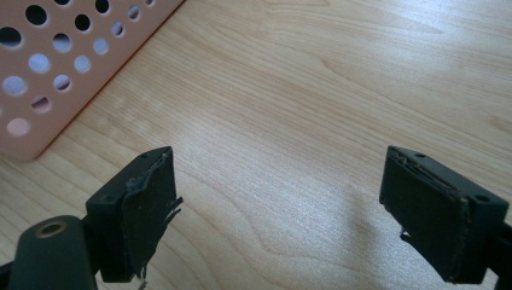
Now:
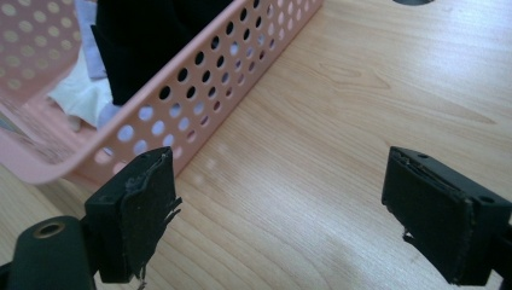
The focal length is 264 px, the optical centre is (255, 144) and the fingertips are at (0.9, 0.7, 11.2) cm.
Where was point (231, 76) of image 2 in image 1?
out of view
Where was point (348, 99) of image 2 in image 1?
[281, 19]
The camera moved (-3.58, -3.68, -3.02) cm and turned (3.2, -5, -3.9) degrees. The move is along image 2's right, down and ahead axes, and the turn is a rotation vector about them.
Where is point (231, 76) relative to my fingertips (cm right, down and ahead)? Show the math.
Match in image 1: out of view, so can't triangulate
Depth by eye ≈ 19.4 cm
Right of the camera = (x - centre x) * depth / focal length = (231 - 255) * 19.4 / 264 = -1.8 cm
Down from the camera = (y - centre y) * depth / focal length = (76 - 144) * 19.4 / 264 = -5.0 cm
Offset = (right, down, depth) - fingertips = (-1.8, -5.0, 19.4) - (0.9, 0.7, 11.2) = (-2.7, -5.7, 8.2) cm
Between the fingers? no
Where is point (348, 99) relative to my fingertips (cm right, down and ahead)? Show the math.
Match in image 1: (281, 19)
Lens distortion: small
Corrected for the turn = (281, 19) rotated by (-3.2, 5, 3.9) degrees = (311, 38)
Shift in y = 38 - 99 = -61 px
Pixels from centre = 38 - 144 = -106 px
Depth = (focal length * move down - pixels from centre * move ahead) / shift = (264 * (-3.68) - (-106) * (-3.02)) / (-61) = (-971.52 - 320.12) / (-61) = -1291.64 / (-61) = 21.2 cm
Right of the camera = (x - centre x) * depth / focal length = (348 - 255) * 21.2 / 264 = 7.5 cm
Down from the camera = (y - centre y) * depth / focal length = (99 - 144) * 21.2 / 264 = -3.6 cm
Offset = (right, down, depth) - fingertips = (7.5, -3.6, 21.2) - (0.9, 0.7, 11.2) = (6.6, -4.3, 10.0) cm
Between the fingers? no
